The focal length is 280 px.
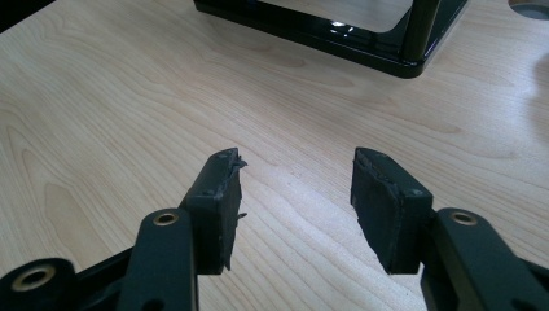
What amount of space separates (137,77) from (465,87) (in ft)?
0.971

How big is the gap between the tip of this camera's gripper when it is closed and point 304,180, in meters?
0.083

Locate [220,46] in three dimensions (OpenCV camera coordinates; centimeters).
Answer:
(-5.5, -11.3, 29.1)

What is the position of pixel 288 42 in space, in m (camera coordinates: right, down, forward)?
(0.014, -0.110, 0.274)

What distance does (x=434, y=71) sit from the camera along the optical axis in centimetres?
22.3

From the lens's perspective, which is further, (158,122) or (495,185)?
(158,122)

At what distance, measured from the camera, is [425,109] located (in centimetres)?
20.6

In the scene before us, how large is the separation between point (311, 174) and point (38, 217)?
215 millimetres

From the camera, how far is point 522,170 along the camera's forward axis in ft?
0.559

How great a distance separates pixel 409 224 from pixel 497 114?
177mm

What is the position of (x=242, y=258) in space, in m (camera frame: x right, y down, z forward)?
(-0.019, 0.064, 0.173)

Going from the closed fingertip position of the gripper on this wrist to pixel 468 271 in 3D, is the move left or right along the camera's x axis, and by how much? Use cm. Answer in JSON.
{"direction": "right", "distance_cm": 2.7}

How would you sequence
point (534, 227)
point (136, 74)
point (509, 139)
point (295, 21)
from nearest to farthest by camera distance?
point (534, 227), point (509, 139), point (295, 21), point (136, 74)

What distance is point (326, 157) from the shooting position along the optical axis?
20.0cm

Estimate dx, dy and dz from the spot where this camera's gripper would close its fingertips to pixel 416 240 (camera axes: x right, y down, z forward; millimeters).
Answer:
(28, 15, -40)

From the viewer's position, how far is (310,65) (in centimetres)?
25.2

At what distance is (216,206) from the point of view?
7.0 centimetres

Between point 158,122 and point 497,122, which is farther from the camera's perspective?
point 158,122

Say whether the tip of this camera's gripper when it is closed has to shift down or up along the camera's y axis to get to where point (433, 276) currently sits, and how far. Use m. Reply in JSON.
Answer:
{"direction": "down", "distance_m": 0.023}

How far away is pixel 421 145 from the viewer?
19.1 cm

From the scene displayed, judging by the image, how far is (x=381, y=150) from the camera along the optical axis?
0.195 m

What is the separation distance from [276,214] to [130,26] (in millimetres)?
312

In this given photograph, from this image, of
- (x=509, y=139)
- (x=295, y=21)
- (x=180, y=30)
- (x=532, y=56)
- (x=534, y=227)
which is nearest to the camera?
(x=534, y=227)

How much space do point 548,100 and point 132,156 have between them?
0.310 metres

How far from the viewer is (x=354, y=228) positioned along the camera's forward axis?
6.72 inches

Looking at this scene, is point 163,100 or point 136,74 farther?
point 136,74

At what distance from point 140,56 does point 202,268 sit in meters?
0.300
